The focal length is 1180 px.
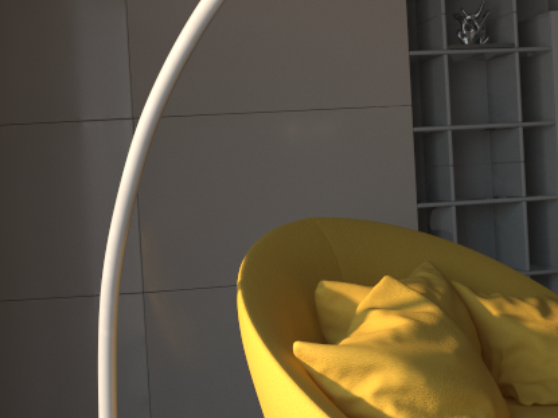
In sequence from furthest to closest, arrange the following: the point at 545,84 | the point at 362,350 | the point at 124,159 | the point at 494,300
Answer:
the point at 545,84 → the point at 124,159 → the point at 494,300 → the point at 362,350

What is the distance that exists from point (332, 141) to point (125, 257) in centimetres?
97

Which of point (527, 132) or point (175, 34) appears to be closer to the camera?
point (175, 34)

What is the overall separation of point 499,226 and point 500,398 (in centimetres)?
241

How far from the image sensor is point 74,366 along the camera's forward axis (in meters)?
4.74

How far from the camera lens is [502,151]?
5.23m

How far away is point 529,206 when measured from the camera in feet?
17.7

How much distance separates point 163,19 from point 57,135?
0.62 meters

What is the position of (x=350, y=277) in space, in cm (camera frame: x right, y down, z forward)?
(21, 20, 353)

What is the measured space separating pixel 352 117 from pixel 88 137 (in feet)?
3.55

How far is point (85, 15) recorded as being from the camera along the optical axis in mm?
4701

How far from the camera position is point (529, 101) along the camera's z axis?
5.33 m

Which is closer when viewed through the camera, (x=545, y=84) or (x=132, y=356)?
(x=132, y=356)

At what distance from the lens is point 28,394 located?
4.74 m

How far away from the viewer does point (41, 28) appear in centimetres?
470

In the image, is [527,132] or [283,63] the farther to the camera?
[527,132]

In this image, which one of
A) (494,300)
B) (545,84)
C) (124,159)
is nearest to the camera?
(494,300)

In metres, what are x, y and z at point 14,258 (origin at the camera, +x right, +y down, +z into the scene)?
(-1.05, 0.20, 4.72)

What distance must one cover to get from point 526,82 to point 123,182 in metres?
3.00

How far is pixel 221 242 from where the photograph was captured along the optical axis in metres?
4.79

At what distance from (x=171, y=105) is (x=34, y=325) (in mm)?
1033

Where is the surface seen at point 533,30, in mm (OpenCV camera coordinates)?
(1133, -797, 5234)

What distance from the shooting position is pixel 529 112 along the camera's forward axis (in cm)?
534
